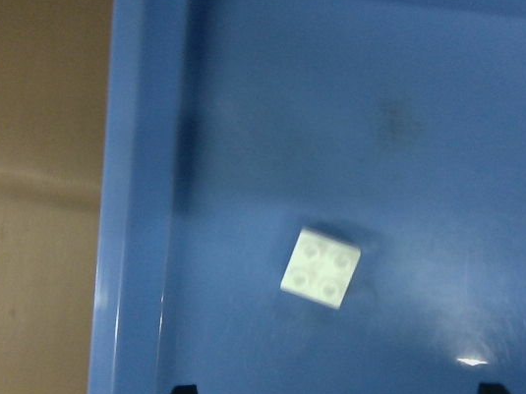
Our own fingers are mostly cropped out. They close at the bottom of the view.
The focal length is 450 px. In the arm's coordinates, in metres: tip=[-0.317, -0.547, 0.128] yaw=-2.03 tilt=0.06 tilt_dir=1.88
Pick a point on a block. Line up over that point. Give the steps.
Block: at (321, 267)
Going straight down, the gripper lands at: (333, 296)
Gap right in the image ≈ -0.008 m
Gap up in the image ≈ 0.017 m
Image right, in the arm's axes = (cos(yaw), sin(yaw)) = (cos(-2.03), sin(-2.03)) = (-0.443, -0.896)
Image up, in the arm's axes = (-sin(yaw), cos(yaw)) = (0.896, -0.443)
Move = gap right × image right + gap up × image up = -0.008 × (-0.443, -0.896) + 0.017 × (0.896, -0.443) = (0.019, 0.000) m
Goal = tip + move = (-0.317, -0.547) + (0.019, 0.000) = (-0.298, -0.547) m
Distance to move = √(0.019² + 0.000²) = 0.019 m
Lined up before moving (within 0.02 m)? 0.019 < 0.02, so yes
